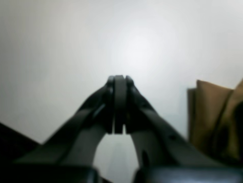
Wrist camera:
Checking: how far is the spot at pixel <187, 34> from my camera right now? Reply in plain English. Around 0.226 m.
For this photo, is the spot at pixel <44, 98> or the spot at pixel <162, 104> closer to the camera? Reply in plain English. The spot at pixel <44, 98> sits closer.
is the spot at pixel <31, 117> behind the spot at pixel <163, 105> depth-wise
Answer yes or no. No
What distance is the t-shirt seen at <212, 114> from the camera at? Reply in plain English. 0.173 m.
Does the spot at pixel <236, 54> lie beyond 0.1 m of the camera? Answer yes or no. Yes
